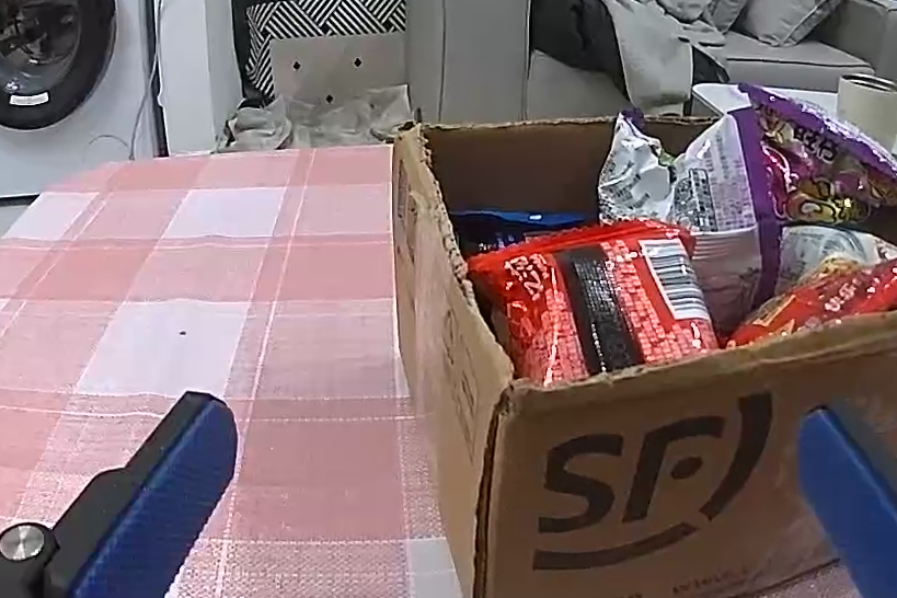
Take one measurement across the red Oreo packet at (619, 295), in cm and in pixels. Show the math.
Real size ≈ 5.7 cm
Edge pixels: (507, 322), (695, 278)
Size in pixels = √((695 − 507)² + (322 − 278)²) = 193 px
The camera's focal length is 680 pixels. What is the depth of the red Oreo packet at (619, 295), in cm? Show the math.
Depth = focal length × real size ÷ size in pixels = 680 × 5.7 ÷ 193 = 20.1 cm
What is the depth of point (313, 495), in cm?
25.9
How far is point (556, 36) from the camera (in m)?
1.90
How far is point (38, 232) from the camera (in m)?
0.45
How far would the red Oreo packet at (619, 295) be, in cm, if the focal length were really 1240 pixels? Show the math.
Depth = focal length × real size ÷ size in pixels = 1240 × 5.7 ÷ 193 = 36.6 cm
